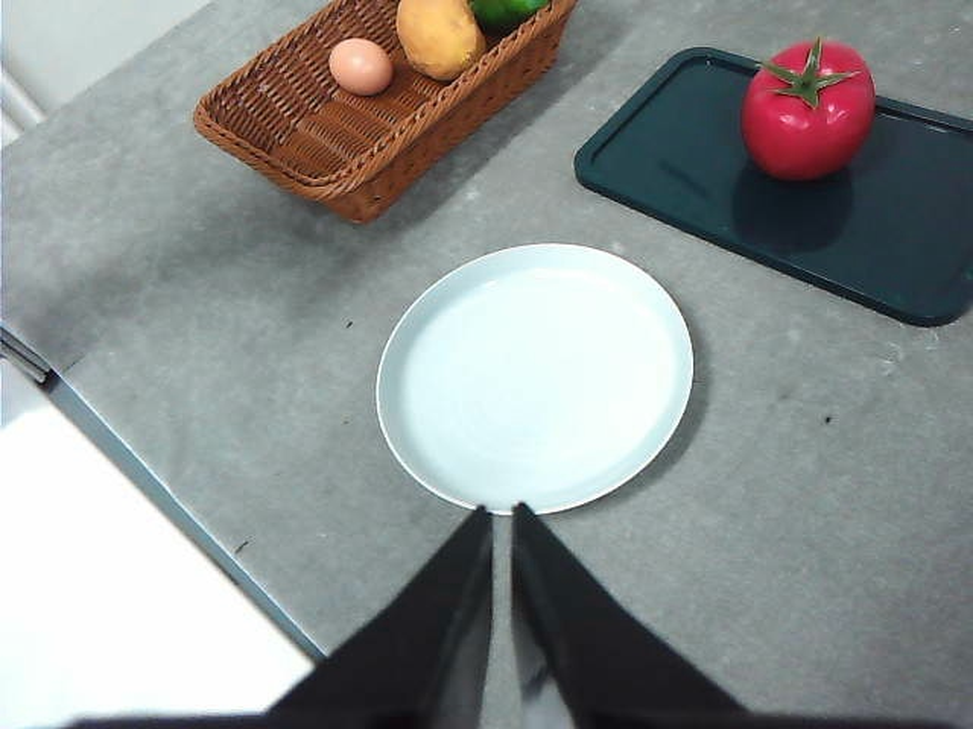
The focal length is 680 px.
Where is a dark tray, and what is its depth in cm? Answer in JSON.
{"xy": [852, 228], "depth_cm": 41.8}
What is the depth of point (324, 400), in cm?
43.9
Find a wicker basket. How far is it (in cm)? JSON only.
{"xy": [327, 137], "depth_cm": 58.2}
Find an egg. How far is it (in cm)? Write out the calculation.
Position in the image: (361, 64)
Edges: (330, 67), (393, 67)
Apparent size = 393 - 330 = 63 px
True size ~ 5.1 cm
Distance = focal length * true size / apparent size = 680 * 5.1 / 63 = 55.0 cm
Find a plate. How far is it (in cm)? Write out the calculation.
Position in the image: (458, 325)
Edges: (377, 378), (692, 378)
Apparent size = 692 - 377 = 315 px
True size ~ 18.5 cm
Distance = focal length * true size / apparent size = 680 * 18.5 / 315 = 39.9 cm
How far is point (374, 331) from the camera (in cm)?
46.2
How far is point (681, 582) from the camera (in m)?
0.333
